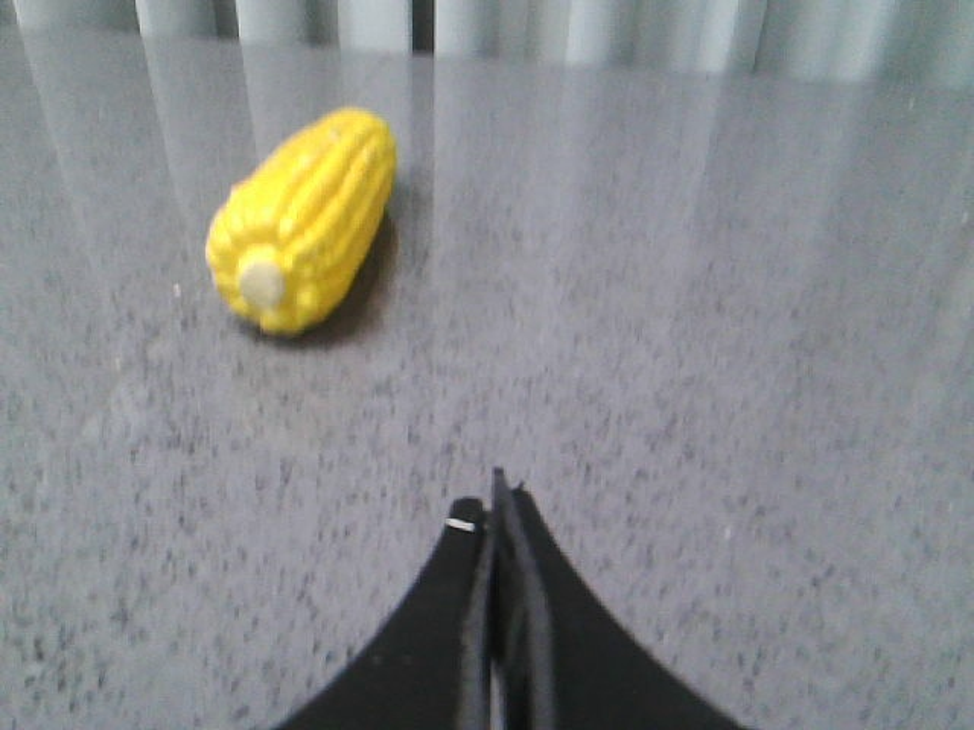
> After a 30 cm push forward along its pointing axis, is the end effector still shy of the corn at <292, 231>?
No.
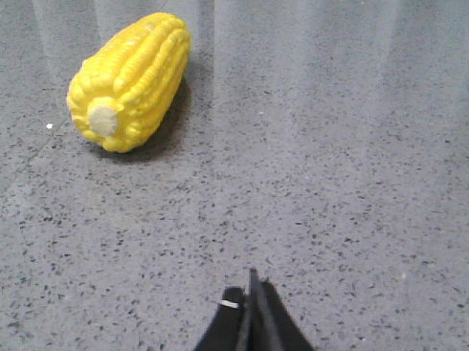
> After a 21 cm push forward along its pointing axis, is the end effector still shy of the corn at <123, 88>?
No.
